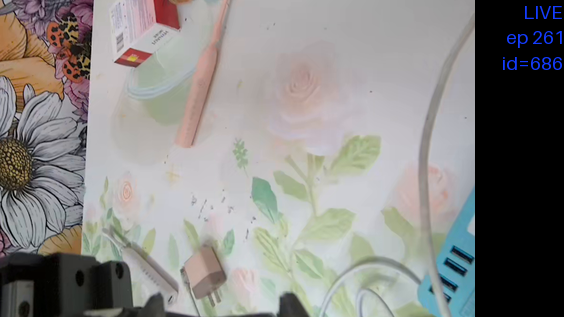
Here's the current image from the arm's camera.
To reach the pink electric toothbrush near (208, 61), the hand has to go left.
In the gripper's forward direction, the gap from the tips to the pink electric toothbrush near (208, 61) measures 36.7 centimeters.
